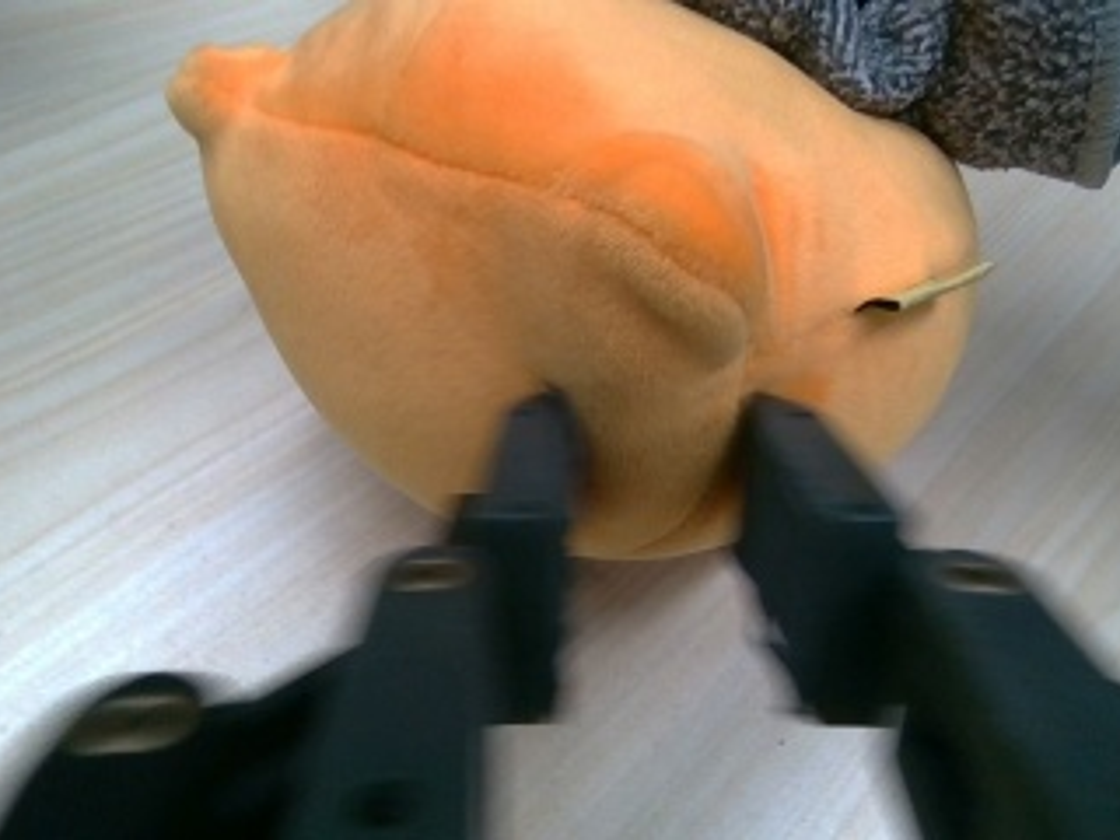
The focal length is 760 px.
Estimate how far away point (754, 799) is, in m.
0.145
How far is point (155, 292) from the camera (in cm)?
19.8
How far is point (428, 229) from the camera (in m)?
0.095
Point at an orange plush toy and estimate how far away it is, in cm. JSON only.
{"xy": [551, 229], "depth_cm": 8.7}
